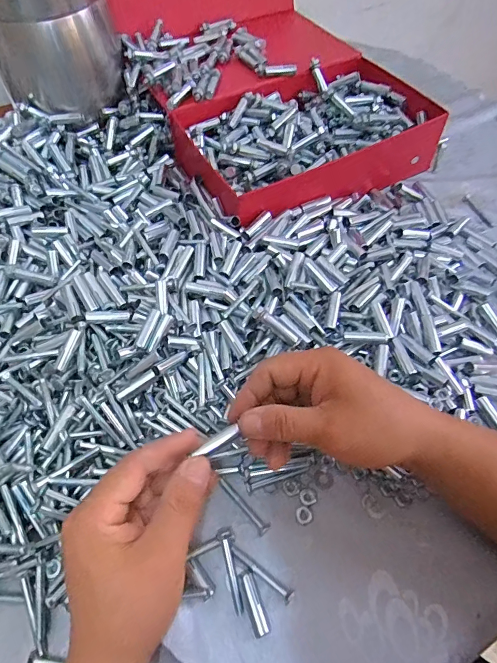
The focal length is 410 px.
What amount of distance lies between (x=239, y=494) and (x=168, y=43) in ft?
2.00

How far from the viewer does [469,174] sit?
0.56 metres

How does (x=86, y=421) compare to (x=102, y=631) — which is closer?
(x=102, y=631)

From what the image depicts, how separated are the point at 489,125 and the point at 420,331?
1.361 feet

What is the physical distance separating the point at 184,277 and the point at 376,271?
7.79 inches

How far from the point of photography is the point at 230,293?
0.41 meters

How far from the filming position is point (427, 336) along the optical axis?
0.38m

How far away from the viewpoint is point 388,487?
33.9cm

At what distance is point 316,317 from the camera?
399mm

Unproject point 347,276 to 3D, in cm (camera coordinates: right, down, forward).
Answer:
(10.3, -5.7, 42.1)

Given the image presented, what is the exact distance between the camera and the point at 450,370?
15.05 inches

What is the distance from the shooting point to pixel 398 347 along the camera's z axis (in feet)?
1.25

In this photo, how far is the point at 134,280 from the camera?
15.97 inches

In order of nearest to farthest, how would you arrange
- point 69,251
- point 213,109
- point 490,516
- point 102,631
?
point 102,631
point 490,516
point 69,251
point 213,109

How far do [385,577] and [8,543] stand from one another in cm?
28.5

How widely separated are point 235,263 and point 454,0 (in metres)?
0.95

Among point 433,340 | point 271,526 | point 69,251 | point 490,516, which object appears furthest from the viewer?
point 69,251

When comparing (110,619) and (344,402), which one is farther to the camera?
(344,402)

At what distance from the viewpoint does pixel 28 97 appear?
52.2 cm

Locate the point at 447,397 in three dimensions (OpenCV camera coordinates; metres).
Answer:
(0.181, 0.060, 0.369)

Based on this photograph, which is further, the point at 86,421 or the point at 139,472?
the point at 86,421

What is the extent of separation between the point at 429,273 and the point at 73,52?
0.51 meters

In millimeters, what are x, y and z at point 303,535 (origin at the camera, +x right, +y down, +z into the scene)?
(44, 163, 323)
